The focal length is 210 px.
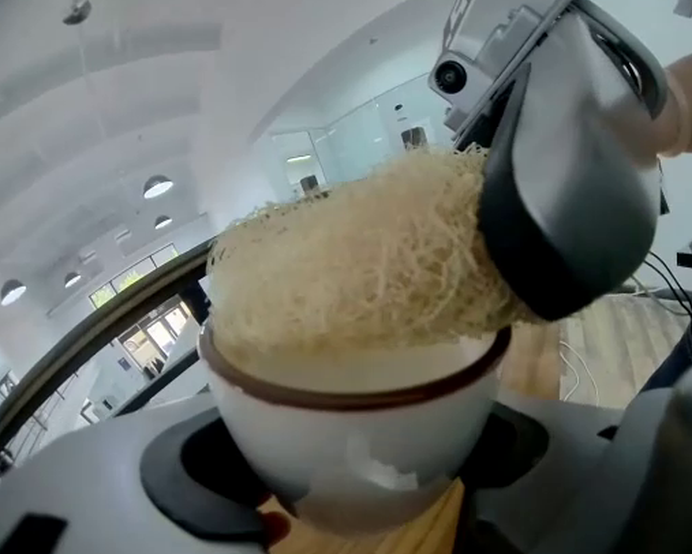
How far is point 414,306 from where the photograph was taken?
0.163ft

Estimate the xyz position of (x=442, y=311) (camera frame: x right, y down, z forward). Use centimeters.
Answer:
(2.5, 0.9, 5.0)

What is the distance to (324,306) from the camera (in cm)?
5.2

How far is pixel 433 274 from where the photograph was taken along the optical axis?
4.9cm

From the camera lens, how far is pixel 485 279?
0.157 ft

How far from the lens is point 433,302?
50 millimetres

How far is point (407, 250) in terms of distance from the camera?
0.050m

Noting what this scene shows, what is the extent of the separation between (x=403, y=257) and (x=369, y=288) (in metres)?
0.011

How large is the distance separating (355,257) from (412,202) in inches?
0.89

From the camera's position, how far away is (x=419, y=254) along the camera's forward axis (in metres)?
0.050

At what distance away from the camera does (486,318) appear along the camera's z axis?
4.8cm

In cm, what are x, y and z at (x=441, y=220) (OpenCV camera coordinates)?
(2.5, -1.5, 5.1)

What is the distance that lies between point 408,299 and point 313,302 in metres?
0.024

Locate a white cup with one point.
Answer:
(359, 420)
